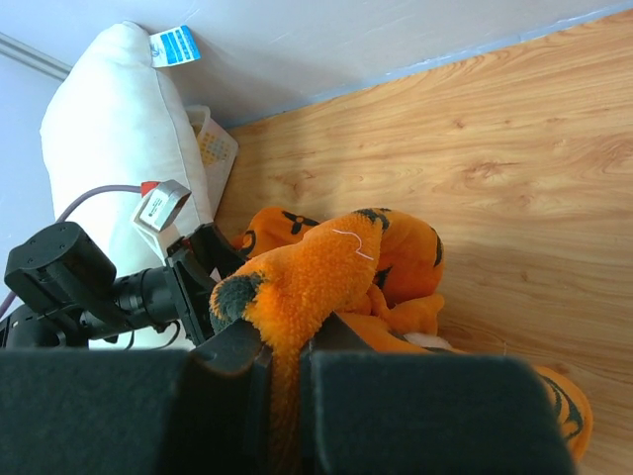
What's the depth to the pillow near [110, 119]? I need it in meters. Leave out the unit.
0.545
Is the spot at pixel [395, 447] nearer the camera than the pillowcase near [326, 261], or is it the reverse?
spot at pixel [395, 447]
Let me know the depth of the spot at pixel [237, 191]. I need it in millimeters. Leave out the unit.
788
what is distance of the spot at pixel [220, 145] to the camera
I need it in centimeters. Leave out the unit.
78.0
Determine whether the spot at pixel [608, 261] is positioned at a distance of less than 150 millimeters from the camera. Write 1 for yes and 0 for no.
0
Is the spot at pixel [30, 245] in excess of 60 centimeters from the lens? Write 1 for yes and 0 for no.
0
